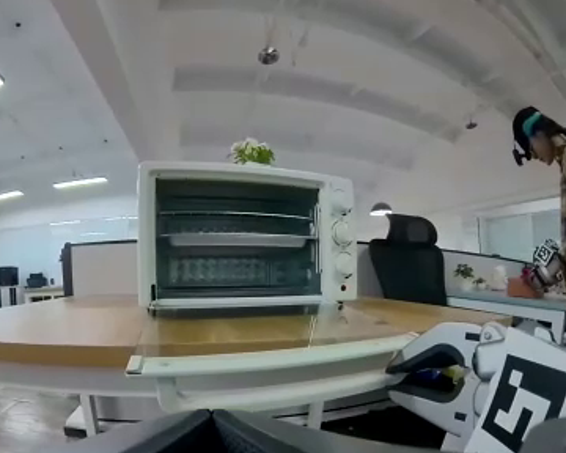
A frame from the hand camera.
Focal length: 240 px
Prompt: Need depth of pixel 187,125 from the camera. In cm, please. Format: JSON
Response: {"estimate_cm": 422}

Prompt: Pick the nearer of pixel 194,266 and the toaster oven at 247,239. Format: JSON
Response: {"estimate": "toaster oven at 247,239"}

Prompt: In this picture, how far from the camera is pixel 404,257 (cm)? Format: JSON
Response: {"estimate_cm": 124}

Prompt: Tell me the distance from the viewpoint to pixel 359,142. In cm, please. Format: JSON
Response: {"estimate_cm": 540}

